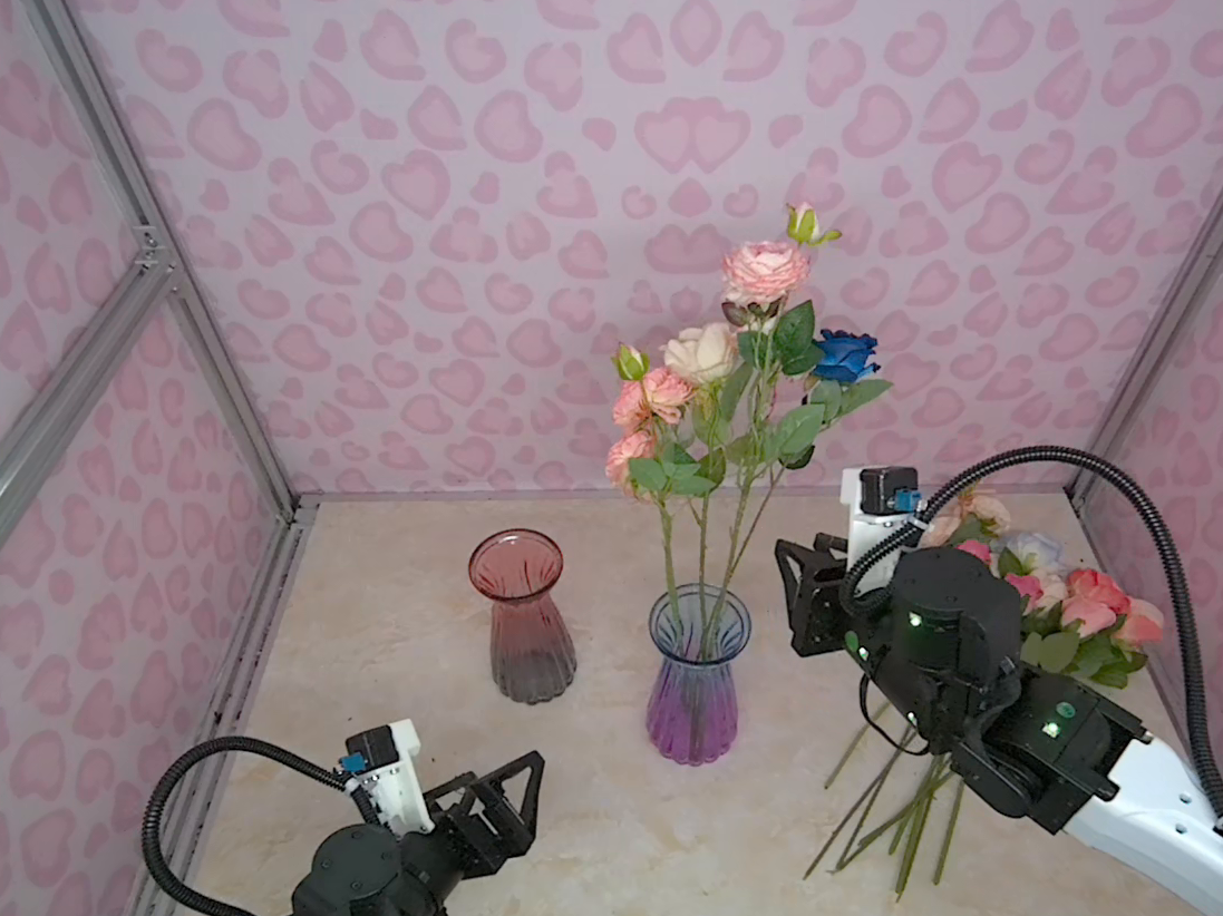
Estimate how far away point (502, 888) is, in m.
0.874
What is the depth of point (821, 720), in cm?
99.9
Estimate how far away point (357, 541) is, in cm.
119.0
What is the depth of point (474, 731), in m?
0.992
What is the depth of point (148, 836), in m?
0.520
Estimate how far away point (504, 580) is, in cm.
91.2
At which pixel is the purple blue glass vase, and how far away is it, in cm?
(700, 631), 86.9 cm
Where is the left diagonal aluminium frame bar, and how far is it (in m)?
(75, 383), 0.786 m
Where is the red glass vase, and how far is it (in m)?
(533, 659), 0.939 m
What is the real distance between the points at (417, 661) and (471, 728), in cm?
12.5
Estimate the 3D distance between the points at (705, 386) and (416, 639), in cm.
53.0
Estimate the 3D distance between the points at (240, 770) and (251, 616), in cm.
26.3
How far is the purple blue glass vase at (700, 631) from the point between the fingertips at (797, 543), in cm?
20.8
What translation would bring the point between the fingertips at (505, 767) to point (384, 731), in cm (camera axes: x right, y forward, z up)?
-8.3, -8.4, 4.8
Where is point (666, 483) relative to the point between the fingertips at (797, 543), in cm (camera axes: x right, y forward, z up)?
-10.7, 6.8, 5.7
